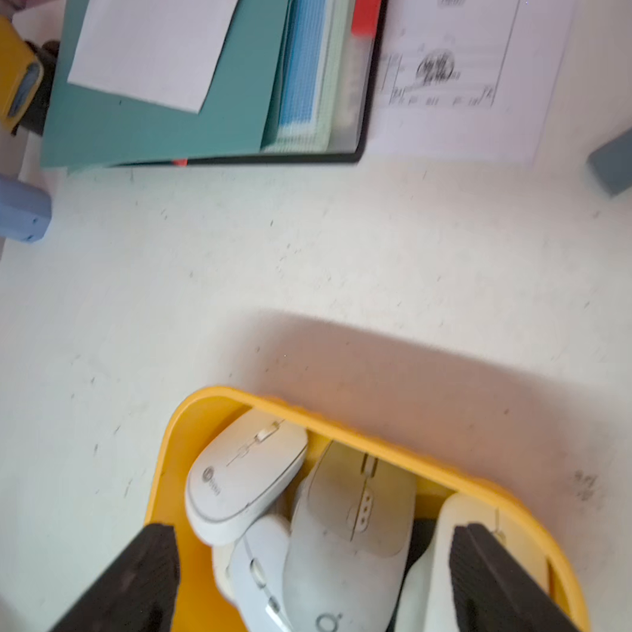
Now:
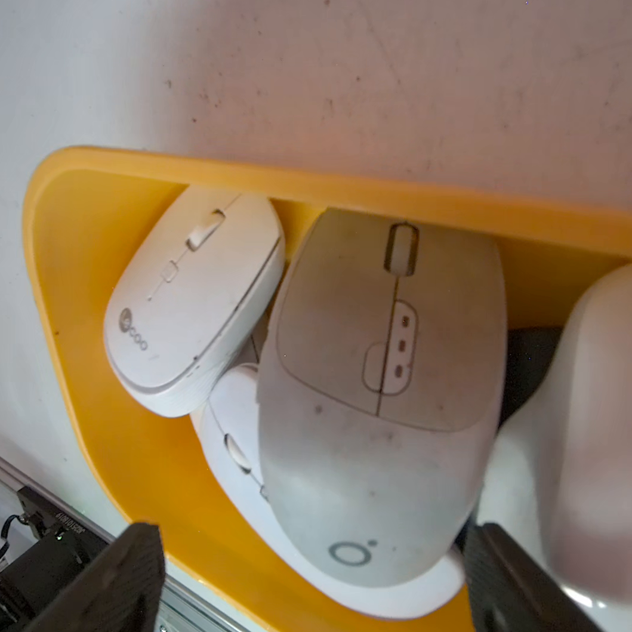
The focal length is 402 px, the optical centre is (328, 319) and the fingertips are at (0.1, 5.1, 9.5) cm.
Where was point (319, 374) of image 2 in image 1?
[326, 516]
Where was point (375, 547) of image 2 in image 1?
[341, 619]
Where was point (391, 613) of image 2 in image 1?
out of view
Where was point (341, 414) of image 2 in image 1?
[334, 537]
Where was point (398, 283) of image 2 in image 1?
[366, 480]
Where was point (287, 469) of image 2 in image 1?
[303, 564]
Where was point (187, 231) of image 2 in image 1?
[256, 431]
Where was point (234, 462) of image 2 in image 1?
[253, 580]
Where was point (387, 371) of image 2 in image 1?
[358, 520]
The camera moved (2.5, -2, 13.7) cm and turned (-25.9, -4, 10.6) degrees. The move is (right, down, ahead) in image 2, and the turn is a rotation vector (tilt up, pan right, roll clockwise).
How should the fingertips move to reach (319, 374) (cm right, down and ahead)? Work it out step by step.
Match in image 1: (326, 516)
Lens distortion: small, but non-square pixels can throw off triangulation
Depth by eye ≈ 10.0 cm
Right of the camera = (x − centre x) × depth ÷ focal length = (319 − 328) × 10.0 ÷ 402 = -0.2 cm
Down from the camera = (y − centre y) × depth ÷ focal length = (374 − 319) × 10.0 ÷ 402 = 1.4 cm
From the fingertips = (right, down, depth) − fingertips = (-0.2, 1.4, 10.0) − (0.1, 5.1, 9.5) = (-0.3, -3.7, 0.5) cm
Between the fingers? no
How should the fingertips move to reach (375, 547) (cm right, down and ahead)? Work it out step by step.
Match in image 1: (341, 619)
Lens distortion: small, but non-square pixels can throw off triangulation
Depth by eye ≈ 10.1 cm
Right of the camera ≈ 1.2 cm
Down from the camera ≈ 5.3 cm
From the fingertips = (right, down, depth) − fingertips = (1.2, 5.3, 10.1) − (0.1, 5.1, 9.5) = (1.1, 0.2, 0.6) cm
Between the fingers? yes
